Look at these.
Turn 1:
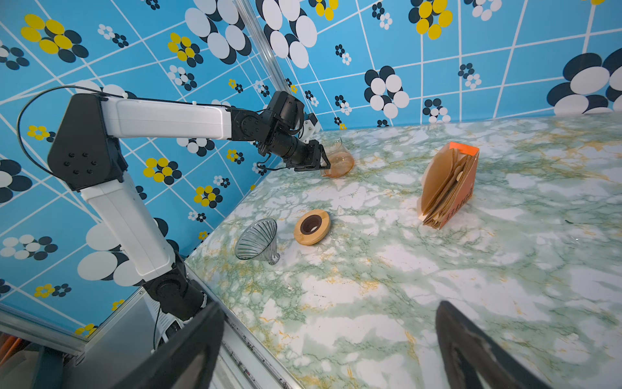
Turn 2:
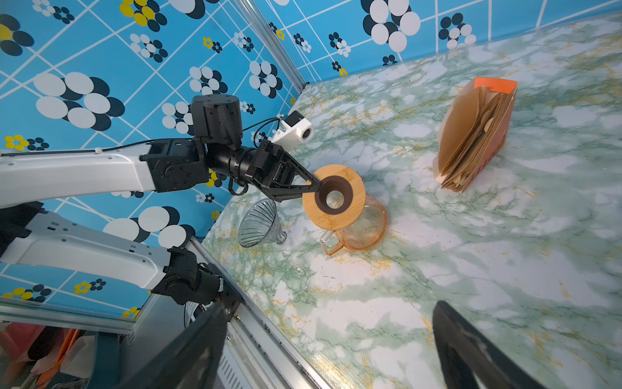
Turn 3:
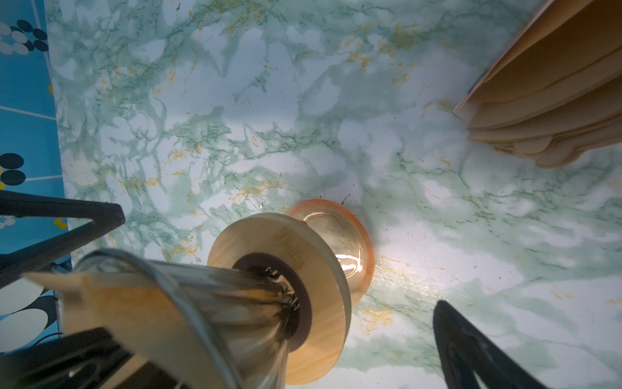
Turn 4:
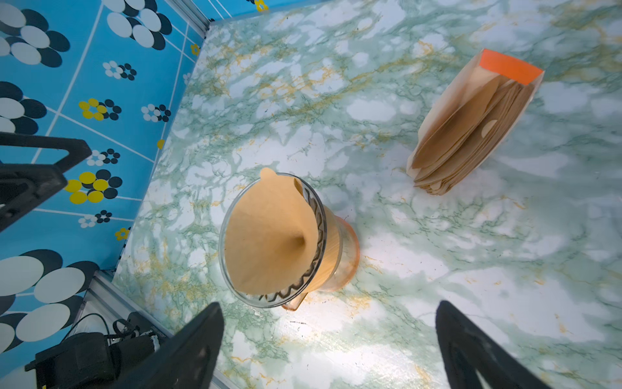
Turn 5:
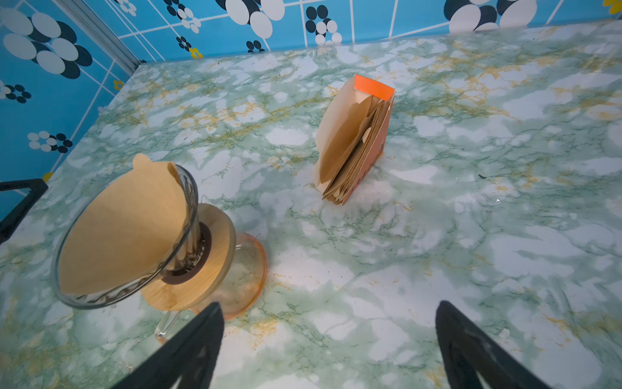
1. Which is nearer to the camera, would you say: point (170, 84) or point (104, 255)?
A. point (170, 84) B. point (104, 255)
B
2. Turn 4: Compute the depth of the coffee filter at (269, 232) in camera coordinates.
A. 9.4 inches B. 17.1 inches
A
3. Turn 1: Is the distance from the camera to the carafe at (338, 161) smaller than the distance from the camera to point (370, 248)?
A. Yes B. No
B
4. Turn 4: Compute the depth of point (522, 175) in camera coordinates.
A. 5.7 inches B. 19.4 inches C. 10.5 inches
C
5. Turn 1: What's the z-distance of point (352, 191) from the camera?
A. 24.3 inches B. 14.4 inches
A
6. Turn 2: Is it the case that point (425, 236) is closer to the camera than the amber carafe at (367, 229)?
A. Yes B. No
A
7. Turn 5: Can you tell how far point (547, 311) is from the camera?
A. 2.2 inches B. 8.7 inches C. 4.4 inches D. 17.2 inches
B
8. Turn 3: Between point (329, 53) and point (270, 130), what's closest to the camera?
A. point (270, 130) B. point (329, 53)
B
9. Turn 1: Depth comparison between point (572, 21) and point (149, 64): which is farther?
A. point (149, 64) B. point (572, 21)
A
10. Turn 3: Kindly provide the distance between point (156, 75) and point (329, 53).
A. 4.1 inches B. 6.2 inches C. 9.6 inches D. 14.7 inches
C
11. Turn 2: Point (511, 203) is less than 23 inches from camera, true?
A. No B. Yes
B
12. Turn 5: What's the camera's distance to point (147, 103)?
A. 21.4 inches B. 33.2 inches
A
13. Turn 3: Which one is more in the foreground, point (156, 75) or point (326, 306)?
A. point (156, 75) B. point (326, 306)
B
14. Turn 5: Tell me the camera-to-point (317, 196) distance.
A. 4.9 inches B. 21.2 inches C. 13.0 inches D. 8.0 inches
C
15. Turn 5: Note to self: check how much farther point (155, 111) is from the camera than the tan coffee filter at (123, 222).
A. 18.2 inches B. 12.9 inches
B
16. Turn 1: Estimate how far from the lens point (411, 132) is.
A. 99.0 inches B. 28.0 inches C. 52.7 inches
B
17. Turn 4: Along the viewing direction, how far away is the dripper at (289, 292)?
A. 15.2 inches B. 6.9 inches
B
